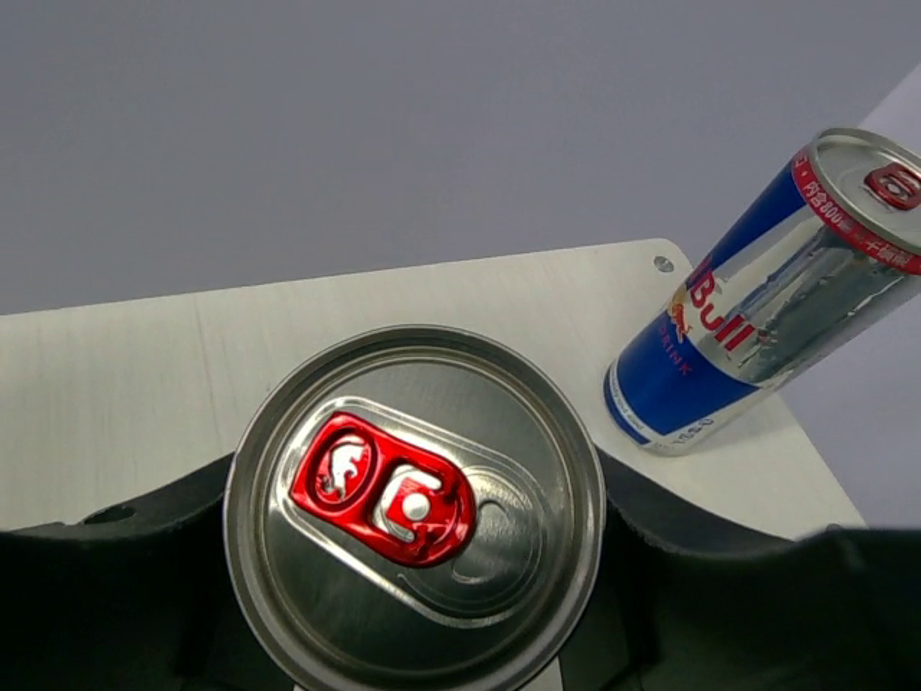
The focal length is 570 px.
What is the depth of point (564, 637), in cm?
7.6
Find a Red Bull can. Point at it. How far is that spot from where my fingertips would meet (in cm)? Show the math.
Where the fingertips would meet: at (435, 416), depth ≈ 14.9 cm
Red Bull can: at (756, 310), depth ≈ 18.2 cm
Ahead = object depth − fingertip depth = 18.2 − 14.9 = 3.3 cm
Right of the fingertips ≈ 10.3 cm
Down from the fingertips ≈ -3.0 cm
Total distance = √(ahead² + right² + down²) = √(3.3² + 10.3² + (-3.0)²) = 11.2 cm
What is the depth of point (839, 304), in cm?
16.6
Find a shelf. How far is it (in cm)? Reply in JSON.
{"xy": [144, 375], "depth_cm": 21.1}
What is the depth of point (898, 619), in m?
0.03
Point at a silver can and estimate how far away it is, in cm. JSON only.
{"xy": [416, 497], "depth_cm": 8.0}
